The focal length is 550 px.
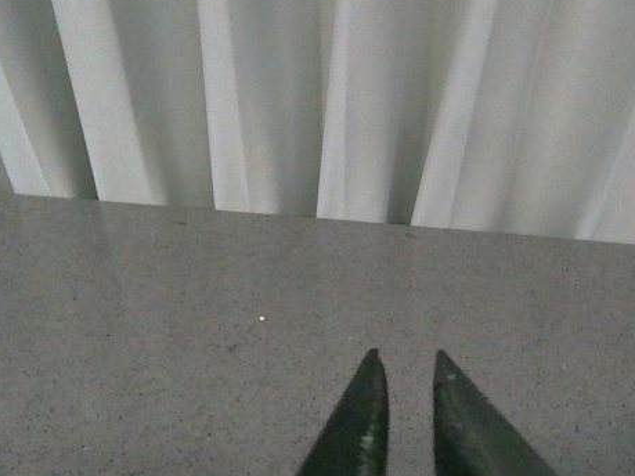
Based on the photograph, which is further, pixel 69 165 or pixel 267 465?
pixel 69 165

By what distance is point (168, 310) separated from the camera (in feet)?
1.760

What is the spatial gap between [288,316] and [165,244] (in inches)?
7.89

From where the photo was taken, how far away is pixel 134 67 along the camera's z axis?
24.50 inches

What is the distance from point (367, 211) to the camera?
26.97 inches

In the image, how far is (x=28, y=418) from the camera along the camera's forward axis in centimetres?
42.2

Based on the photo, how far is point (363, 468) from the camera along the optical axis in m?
0.068

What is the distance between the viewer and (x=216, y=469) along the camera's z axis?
38.1 centimetres

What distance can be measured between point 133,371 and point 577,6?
53.1 cm

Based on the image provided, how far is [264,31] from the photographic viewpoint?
0.586m

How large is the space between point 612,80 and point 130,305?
537 millimetres

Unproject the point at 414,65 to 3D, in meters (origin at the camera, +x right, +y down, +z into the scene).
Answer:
(0.106, -0.188, 0.602)

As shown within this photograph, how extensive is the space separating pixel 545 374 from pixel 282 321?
0.240 meters

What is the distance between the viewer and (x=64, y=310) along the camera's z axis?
0.537 m

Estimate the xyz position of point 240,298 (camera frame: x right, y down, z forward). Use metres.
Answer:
(-0.076, 0.060, 0.555)

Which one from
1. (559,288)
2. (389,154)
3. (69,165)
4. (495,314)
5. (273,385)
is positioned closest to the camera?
(273,385)

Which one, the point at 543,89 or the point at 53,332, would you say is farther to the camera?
the point at 543,89

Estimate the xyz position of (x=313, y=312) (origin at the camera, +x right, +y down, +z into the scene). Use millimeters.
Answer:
(-3, 72, 536)

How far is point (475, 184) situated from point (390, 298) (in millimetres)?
189

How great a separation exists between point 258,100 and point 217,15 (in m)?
0.100

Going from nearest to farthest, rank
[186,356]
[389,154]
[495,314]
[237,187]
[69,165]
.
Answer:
[186,356] < [495,314] < [389,154] < [237,187] < [69,165]

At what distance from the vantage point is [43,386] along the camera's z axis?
17.71 inches
